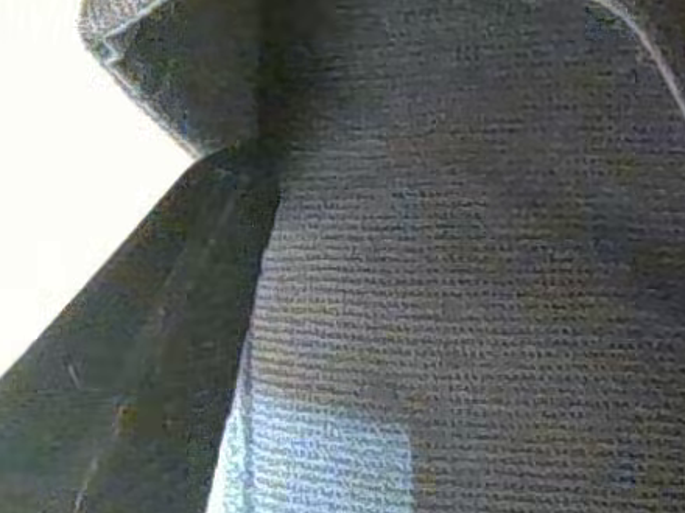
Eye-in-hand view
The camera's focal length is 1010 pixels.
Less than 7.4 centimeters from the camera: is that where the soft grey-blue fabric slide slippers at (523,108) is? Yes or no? No.
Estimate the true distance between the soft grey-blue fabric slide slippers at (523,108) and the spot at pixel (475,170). 1 centimeter.
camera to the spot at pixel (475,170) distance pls 14 centimeters.
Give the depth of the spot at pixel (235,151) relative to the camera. 15 centimeters.
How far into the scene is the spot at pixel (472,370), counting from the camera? 14 centimeters.
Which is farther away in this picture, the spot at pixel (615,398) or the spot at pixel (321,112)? The spot at pixel (321,112).
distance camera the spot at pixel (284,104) 16 centimeters.
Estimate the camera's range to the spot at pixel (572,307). 13 centimeters.
